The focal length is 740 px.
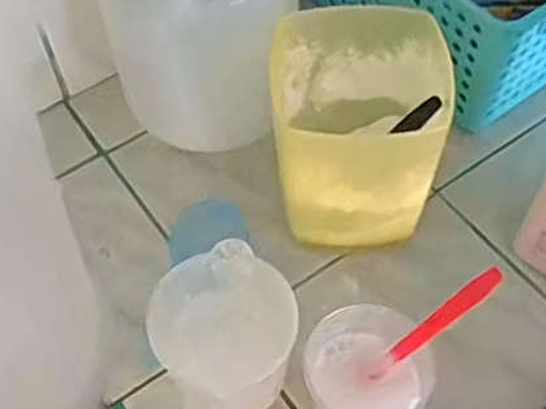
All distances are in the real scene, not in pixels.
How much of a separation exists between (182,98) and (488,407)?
1.023 ft

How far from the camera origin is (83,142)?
0.636 metres

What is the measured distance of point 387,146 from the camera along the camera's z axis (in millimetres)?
461

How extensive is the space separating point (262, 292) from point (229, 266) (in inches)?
1.09

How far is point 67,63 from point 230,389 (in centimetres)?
32.2

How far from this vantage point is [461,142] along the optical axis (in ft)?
2.060

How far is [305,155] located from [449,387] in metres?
0.185

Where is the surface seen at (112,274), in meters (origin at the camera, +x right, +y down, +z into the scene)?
(-0.122, 0.053, 0.564)

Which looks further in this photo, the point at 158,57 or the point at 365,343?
the point at 158,57

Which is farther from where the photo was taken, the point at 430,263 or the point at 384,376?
the point at 430,263

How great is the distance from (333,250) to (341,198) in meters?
0.087

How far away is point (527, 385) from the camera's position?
51.0cm

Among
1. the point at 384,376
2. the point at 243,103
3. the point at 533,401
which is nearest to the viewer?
the point at 384,376

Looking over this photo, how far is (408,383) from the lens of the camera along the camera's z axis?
0.452 metres

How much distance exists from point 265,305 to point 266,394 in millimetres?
67

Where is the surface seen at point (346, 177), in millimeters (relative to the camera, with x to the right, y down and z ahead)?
(47, -17, 477)

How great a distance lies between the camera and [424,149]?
18.28 inches

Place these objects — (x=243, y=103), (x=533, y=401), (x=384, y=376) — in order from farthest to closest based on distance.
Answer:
(x=243, y=103) → (x=533, y=401) → (x=384, y=376)

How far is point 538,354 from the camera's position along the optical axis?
523 millimetres

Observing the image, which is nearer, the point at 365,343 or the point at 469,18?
the point at 365,343

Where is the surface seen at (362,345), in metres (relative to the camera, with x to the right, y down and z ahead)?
(0.056, 0.088, 0.467)

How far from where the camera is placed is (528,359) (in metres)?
0.520

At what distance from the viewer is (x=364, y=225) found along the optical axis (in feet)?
1.759
